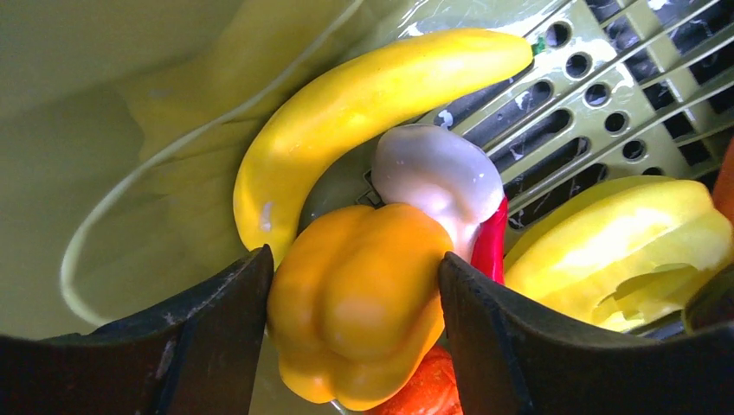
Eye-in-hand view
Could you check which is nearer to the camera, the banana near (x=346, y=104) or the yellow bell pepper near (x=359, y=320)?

the yellow bell pepper

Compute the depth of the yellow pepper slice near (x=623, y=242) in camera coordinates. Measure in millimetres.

around 137 millimetres

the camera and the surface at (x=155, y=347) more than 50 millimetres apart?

yes

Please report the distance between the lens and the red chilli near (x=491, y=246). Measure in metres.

around 0.153 metres

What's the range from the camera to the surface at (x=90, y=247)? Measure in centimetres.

around 10.8 centimetres

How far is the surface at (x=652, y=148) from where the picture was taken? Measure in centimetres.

around 16.7 centimetres

